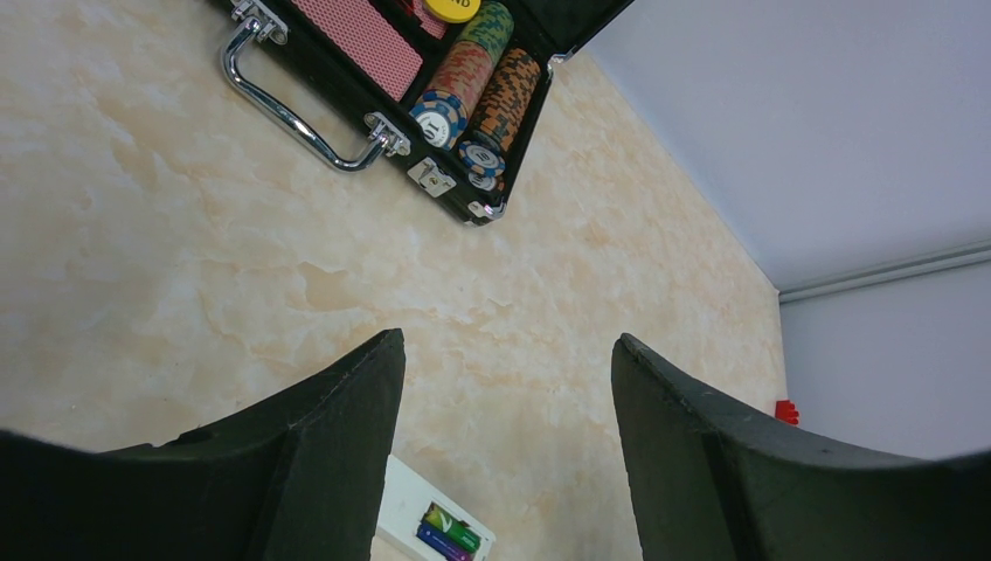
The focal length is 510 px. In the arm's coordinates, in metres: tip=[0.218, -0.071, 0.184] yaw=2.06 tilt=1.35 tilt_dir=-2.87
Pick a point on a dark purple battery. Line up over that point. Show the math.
Dark purple battery: at (428, 534)
Spot straight below the gripper: (269, 407)
Error right in the picture ≈ 0.094 m
Error up in the picture ≈ -0.062 m
Picture right, in the arm's axes = (cos(yaw), sin(yaw)) = (cos(2.06), sin(2.06)) = (-0.470, 0.883)
Picture up, in the arm's axes = (-sin(yaw), cos(yaw)) = (-0.883, -0.470)
Move = error right · picture right + error up · picture up = 0.094 · (-0.470, 0.883) + (-0.062) · (-0.883, -0.470) = (0.011, 0.112) m
Goal = tip + move = (0.218, -0.071) + (0.011, 0.112) = (0.229, 0.041) m
Length of the move = √(0.011² + 0.112²) = 0.113 m
Lined up before the move (within 0.02 m)? 0.113 ≥ 0.02, so no
